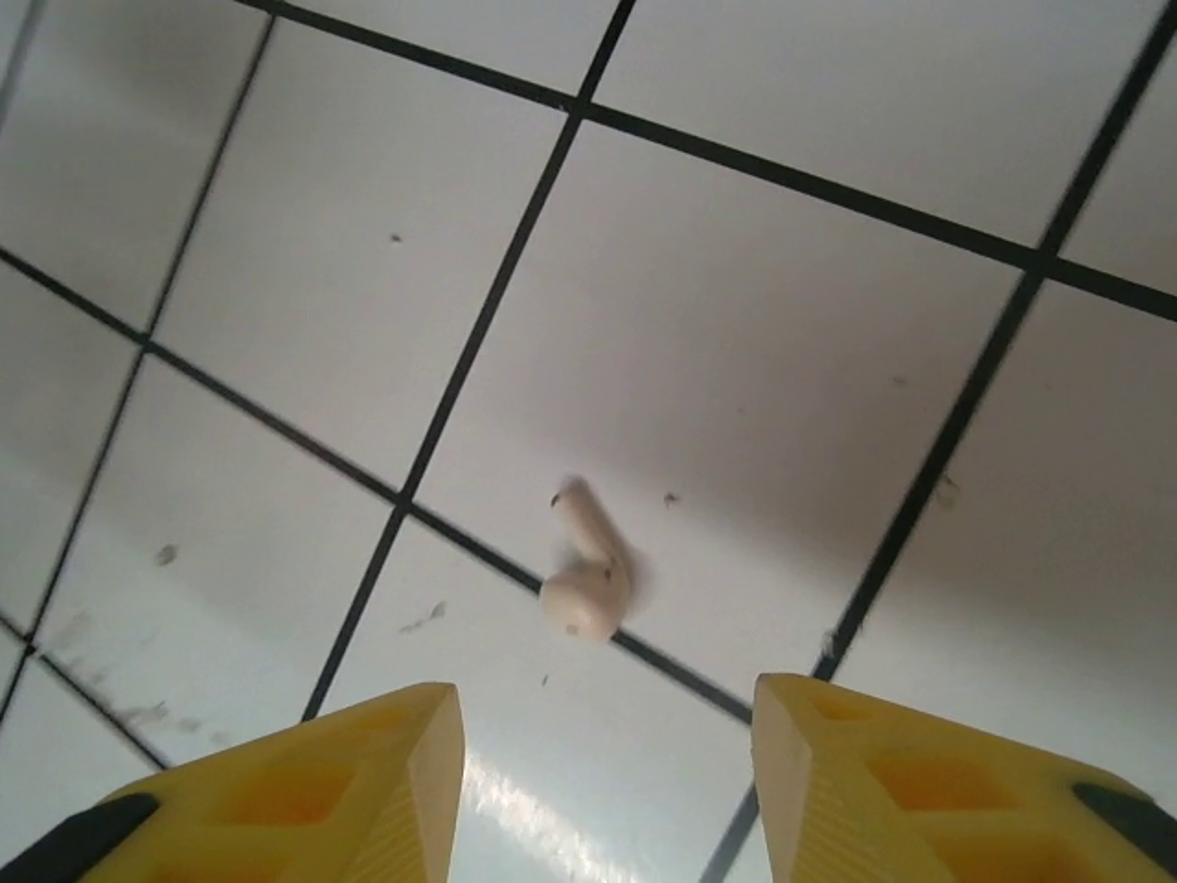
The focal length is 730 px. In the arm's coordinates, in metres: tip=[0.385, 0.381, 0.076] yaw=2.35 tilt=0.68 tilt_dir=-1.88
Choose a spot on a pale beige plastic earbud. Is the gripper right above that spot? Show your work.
Pale beige plastic earbud: pixel (585, 598)
Spot straight below the gripper: (702, 651)
Offset right in the image ≈ -0.021 m
Offset up in the image ≈ 0.010 m
Image right, in the arm's axes = (cos(yaw), sin(yaw)) = (cos(2.35), sin(2.35)) = (-0.703, 0.711)
Image up, in the arm's axes = (-sin(yaw), cos(yaw)) = (-0.711, -0.703)
Move = offset right * image right + offset up * image up = -0.021 * (-0.703, 0.711) + 0.010 * (-0.711, -0.703) = (0.008, -0.022) m
New position = tip + move = (0.385, 0.381) + (0.008, -0.022) = (0.393, 0.359) m
Length of the move = sqrt(0.008^2 + (-0.022)^2) = 0.023 m
Lined up (within 0.02 m)? 0.023 >= 0.02, so no
